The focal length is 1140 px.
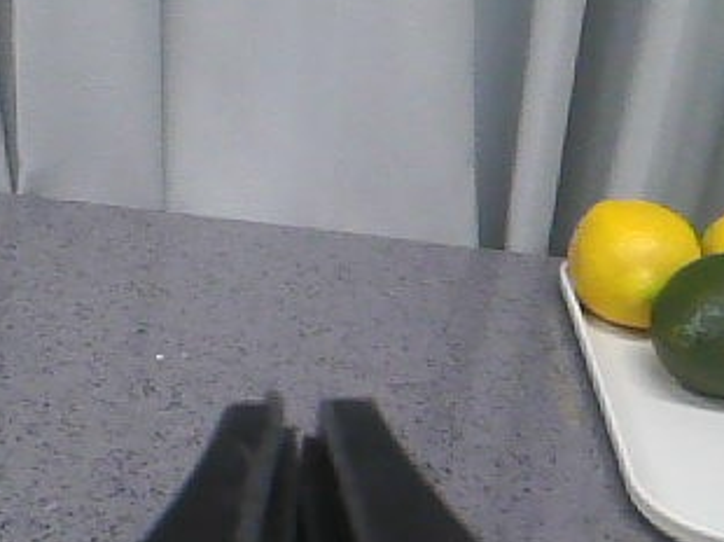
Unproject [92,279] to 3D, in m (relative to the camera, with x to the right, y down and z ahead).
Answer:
(-0.140, 0.004, 0.587)

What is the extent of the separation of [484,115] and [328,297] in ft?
0.525

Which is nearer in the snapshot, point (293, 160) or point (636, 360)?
point (636, 360)

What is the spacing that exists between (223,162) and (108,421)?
0.247 metres

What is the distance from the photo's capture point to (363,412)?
0.391 ft

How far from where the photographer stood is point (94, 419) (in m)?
0.466

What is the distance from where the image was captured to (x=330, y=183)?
683mm

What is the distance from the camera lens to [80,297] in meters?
0.565

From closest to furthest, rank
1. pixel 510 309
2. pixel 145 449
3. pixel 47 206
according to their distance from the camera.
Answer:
pixel 145 449 → pixel 510 309 → pixel 47 206

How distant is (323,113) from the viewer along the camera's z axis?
26.18 inches

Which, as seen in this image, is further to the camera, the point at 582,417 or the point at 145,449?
the point at 582,417

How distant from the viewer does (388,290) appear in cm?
62.4

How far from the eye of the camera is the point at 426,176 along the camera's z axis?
68.2cm

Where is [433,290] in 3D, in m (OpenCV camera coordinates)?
(0.039, 0.011, 0.631)

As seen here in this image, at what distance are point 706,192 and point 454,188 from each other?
0.601 ft

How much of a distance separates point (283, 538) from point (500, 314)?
1.684ft

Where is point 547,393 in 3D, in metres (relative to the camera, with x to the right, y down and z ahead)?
(0.085, 0.056, 0.536)

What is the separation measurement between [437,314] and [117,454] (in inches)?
8.43

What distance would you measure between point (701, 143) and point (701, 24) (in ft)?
0.283

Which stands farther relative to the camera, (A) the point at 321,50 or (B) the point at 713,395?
(A) the point at 321,50

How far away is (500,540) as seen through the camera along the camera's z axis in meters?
0.428

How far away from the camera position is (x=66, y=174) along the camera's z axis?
2.209 feet

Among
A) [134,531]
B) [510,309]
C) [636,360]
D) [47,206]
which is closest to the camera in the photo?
[134,531]
